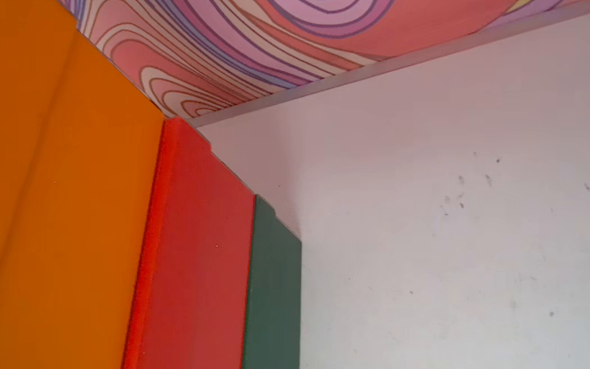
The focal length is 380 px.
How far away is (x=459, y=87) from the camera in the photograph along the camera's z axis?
0.463m

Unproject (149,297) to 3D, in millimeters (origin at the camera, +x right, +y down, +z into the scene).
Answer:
(-86, 62, 209)

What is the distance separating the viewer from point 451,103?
0.457m

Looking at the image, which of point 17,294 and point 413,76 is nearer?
point 17,294

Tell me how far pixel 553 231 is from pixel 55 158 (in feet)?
1.296

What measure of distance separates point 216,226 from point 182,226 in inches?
1.65

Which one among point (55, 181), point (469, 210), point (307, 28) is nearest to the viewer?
point (55, 181)

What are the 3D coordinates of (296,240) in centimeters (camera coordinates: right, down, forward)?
(-0.1, 6.0, 42.3)

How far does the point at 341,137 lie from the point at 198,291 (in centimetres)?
30.2

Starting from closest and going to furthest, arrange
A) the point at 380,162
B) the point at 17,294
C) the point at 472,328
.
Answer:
the point at 17,294 < the point at 472,328 < the point at 380,162

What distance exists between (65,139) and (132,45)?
16.09 inches

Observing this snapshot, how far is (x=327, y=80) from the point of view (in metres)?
0.564

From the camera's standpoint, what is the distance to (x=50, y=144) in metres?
0.174

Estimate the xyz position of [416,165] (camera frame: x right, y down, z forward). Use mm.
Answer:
(132, -18, 439)

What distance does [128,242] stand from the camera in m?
0.210

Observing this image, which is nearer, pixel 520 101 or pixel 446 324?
pixel 446 324

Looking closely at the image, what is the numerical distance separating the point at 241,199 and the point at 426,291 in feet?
0.654

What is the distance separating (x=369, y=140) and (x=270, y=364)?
0.899ft

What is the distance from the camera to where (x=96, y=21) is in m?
0.507

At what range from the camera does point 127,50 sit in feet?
1.788

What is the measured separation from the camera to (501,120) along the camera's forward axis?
426 millimetres

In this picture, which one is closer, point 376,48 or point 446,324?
point 446,324

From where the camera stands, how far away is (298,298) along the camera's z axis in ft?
1.335
